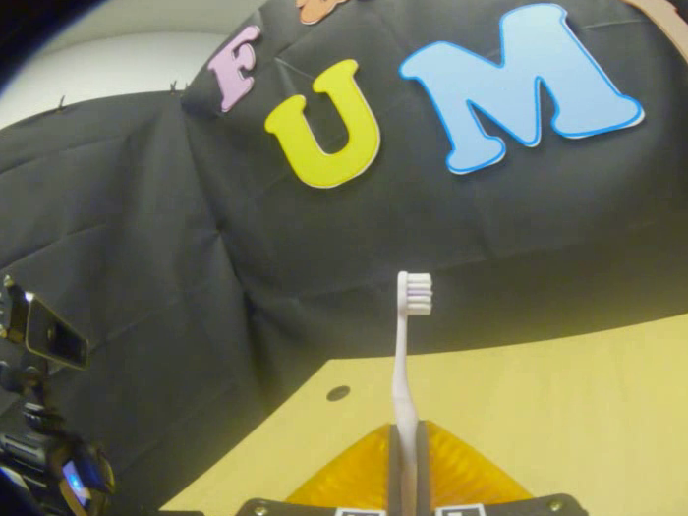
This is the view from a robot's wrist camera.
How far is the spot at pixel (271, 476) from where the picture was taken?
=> Roughly 37.0 cm.
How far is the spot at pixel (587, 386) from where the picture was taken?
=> Roughly 30.7 cm.
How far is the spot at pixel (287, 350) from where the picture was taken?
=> Roughly 104.0 cm.
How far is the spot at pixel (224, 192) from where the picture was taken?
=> Roughly 103.2 cm.
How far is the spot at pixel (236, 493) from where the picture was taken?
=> Roughly 33.9 cm.
